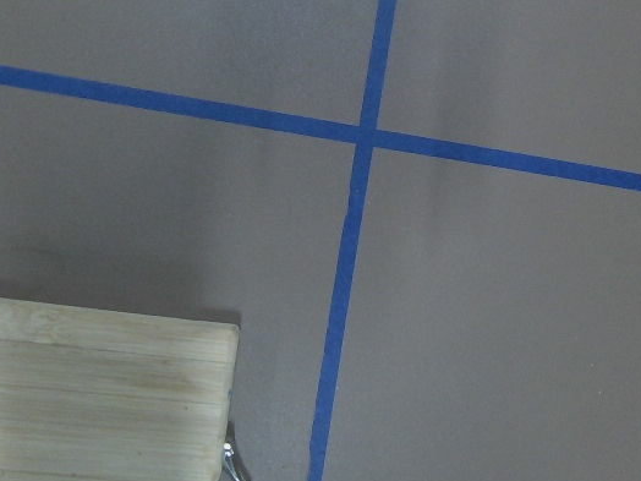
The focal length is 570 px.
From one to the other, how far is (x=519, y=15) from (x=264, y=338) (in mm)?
241

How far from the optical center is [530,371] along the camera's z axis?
0.337 meters

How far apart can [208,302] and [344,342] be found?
8.1 centimetres

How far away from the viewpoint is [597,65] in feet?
1.103

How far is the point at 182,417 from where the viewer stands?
303 mm

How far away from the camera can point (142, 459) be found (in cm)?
30.1

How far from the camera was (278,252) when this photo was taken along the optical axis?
0.322 m

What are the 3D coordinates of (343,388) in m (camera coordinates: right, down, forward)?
(0.013, 0.086, 0.327)

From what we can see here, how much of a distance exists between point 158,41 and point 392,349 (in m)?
0.218

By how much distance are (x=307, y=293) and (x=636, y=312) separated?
20.2cm

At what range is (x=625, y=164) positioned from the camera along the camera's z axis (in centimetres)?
33.9

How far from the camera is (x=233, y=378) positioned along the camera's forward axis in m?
0.321

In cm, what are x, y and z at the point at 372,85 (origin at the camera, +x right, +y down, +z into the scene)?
(3.0, -8.9, 32.5)

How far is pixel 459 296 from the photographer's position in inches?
13.07

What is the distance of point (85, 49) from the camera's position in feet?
1.022

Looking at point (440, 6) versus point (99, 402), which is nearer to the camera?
point (99, 402)

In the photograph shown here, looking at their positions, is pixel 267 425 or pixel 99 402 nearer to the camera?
pixel 99 402

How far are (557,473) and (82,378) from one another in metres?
0.280

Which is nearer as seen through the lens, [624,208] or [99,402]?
[99,402]

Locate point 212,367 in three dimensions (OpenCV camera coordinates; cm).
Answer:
(-5.8, 6.8, 30.4)

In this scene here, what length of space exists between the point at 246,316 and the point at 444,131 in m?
0.157
